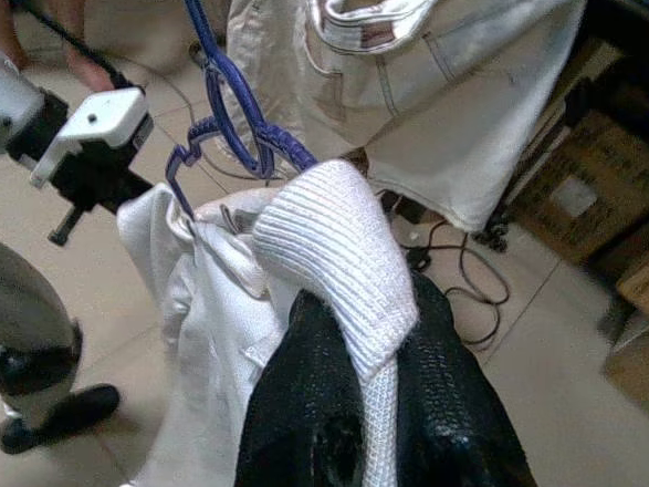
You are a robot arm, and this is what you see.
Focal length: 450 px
Q: What distance separates pixel 370,157 from the camera in millimeters? Answer in JSON.
A: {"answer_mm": 740}
Q: Pixel 247,447 or pixel 76,344, farther from camera? Answer in JSON.
A: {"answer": "pixel 76,344"}
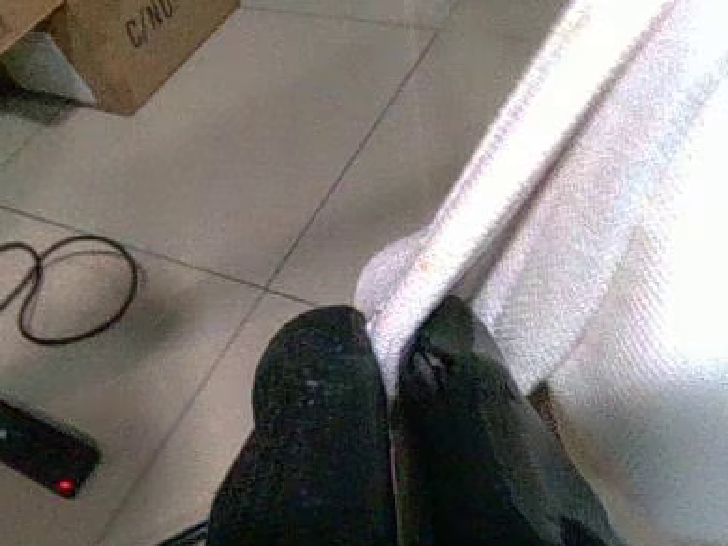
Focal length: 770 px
Q: What distance separates the white hem at 502,206 from the camera in millimeters? Answer in JSON.
A: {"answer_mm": 78}
Q: Pixel 146,260 or pixel 612,158, farther from camera? Answer in JSON.
A: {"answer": "pixel 146,260"}
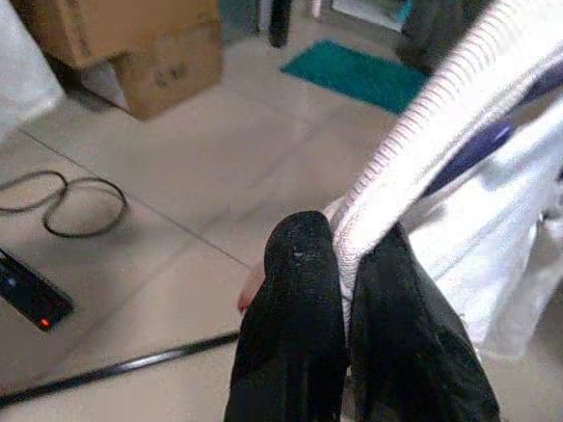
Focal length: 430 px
Q: What distance separates pixel 395,153 from the camera in millimeters? Answer in JSON.
A: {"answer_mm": 68}
Q: Pixel 145,88 or pixel 440,305, farther from camera? Answer in JSON.
A: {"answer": "pixel 145,88"}
